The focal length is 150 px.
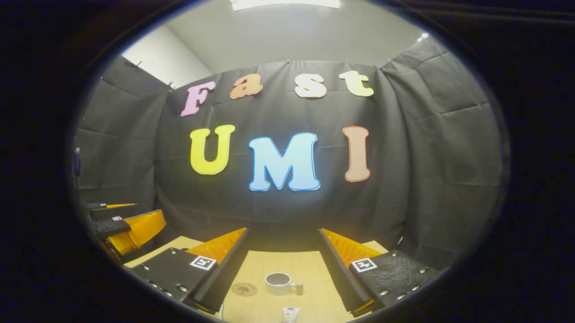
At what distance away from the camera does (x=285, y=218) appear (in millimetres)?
677

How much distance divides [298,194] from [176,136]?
911 millimetres

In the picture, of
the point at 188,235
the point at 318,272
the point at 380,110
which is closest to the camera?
the point at 318,272

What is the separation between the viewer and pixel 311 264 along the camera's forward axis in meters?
0.489

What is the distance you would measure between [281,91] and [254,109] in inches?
8.50

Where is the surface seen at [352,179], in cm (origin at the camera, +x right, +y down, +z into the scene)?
(34.0, 8.6, 70.1)

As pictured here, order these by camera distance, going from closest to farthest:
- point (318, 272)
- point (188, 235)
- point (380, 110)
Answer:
point (318, 272)
point (188, 235)
point (380, 110)

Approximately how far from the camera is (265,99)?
0.790 meters

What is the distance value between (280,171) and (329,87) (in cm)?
70.1

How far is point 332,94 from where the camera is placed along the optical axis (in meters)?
0.790

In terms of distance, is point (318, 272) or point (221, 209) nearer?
point (318, 272)

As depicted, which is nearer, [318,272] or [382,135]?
[318,272]

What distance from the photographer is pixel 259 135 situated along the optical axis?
74.9 cm

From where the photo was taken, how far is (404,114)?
73.6cm

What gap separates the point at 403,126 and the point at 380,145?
0.286m

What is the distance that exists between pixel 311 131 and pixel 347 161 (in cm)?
26.8

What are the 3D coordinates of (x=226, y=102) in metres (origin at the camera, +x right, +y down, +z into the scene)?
(-0.400, -0.457, 0.791)

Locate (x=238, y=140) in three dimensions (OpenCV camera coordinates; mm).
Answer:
(-273, -153, 748)

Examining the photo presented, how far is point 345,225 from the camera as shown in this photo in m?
0.671

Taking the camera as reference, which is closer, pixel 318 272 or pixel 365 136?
pixel 318 272

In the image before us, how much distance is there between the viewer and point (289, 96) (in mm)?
788

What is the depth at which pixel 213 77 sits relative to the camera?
843mm

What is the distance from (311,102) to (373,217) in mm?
854
